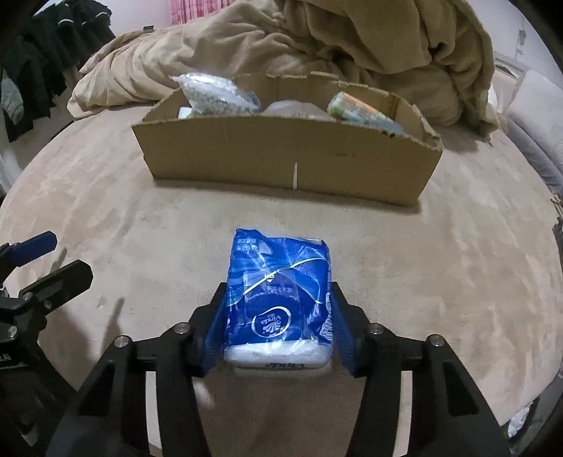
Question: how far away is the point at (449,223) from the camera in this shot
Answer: About 15.9 cm.

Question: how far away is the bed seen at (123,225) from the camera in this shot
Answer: About 15.6 cm.

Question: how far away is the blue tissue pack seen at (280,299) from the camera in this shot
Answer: About 10.2 cm.

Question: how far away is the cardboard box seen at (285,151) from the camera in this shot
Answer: About 14.8 cm.

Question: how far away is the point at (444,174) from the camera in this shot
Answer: About 21.2 cm.

